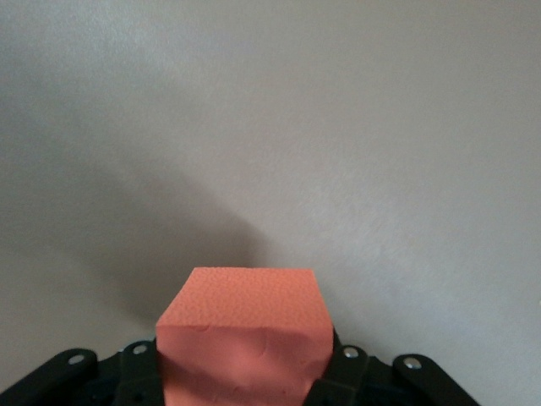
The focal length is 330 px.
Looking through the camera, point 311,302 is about 12 cm away.
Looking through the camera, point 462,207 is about 22 cm away.
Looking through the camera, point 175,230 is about 20 cm away.
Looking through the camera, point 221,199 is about 20 cm away.
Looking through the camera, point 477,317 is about 23 cm away.
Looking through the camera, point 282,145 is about 20 cm away.
